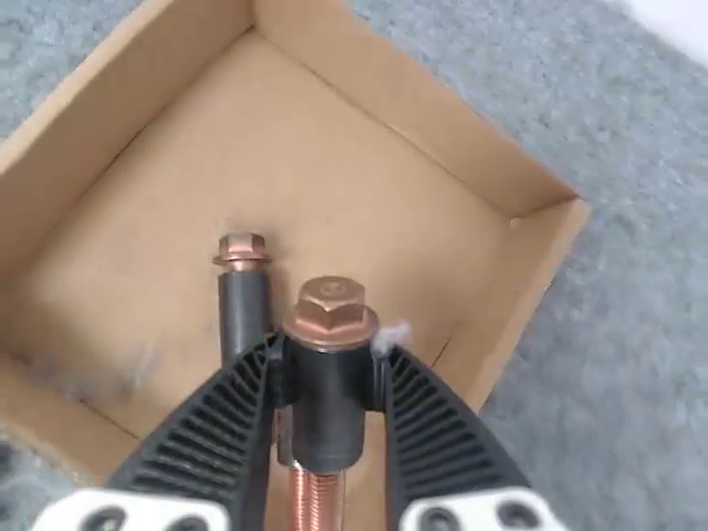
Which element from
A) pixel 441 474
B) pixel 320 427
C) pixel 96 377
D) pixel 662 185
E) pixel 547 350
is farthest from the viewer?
pixel 662 185

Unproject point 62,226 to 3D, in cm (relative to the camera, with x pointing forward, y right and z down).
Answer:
(17.1, -10.4, -1.4)

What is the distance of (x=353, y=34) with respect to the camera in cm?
17.6

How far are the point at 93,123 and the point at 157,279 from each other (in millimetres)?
56

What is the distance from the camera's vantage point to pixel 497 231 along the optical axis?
0.686ft

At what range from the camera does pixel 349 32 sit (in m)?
0.17

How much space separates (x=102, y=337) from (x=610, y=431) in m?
0.20

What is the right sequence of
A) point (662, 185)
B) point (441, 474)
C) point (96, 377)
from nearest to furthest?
point (441, 474) < point (96, 377) < point (662, 185)

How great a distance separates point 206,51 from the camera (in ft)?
0.60

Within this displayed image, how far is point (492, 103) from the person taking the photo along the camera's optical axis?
227 millimetres

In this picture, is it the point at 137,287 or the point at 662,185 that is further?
the point at 662,185

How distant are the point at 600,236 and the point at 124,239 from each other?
0.20 metres

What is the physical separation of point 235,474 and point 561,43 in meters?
0.24

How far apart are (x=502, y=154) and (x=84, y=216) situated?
0.495 feet

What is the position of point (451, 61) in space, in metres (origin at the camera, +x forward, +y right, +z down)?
(0.228, 0.040, -0.094)

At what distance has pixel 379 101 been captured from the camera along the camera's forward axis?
7.75 inches

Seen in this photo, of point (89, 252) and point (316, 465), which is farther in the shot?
point (89, 252)

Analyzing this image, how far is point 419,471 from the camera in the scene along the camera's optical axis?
8.5 centimetres

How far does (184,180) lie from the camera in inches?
7.48

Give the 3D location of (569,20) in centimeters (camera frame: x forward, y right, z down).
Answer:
(24.6, 10.0, -12.1)

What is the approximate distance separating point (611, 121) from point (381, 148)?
0.12 meters

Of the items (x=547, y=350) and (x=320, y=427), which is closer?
(x=320, y=427)

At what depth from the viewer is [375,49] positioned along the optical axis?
175 mm
